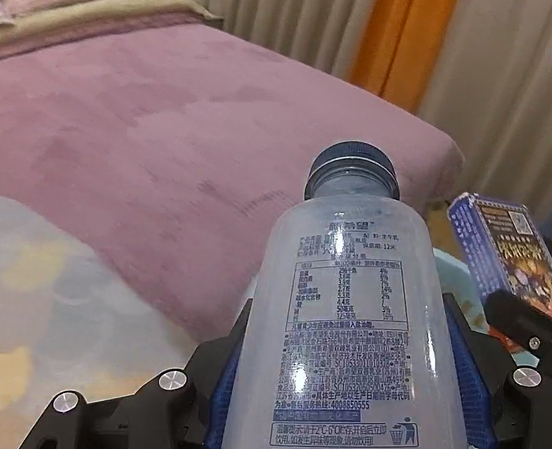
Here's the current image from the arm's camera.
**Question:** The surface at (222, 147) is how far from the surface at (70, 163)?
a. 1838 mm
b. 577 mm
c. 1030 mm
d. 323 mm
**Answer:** d. 323 mm

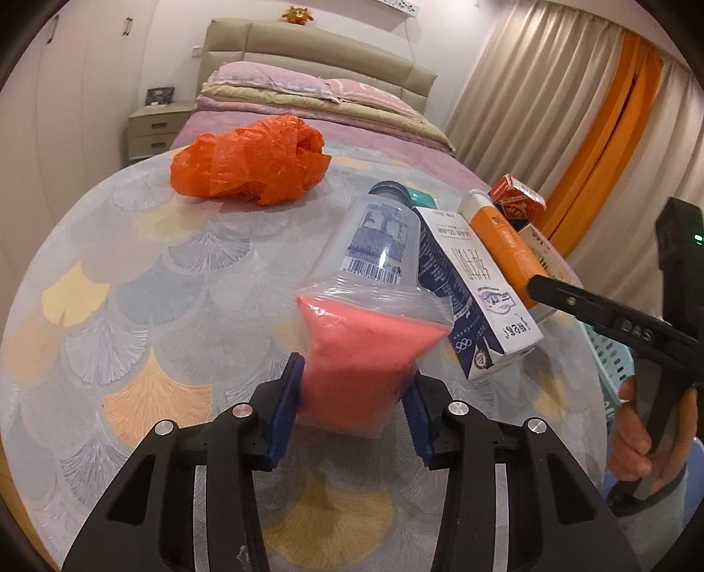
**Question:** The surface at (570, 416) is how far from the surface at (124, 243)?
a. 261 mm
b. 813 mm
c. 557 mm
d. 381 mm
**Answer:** d. 381 mm

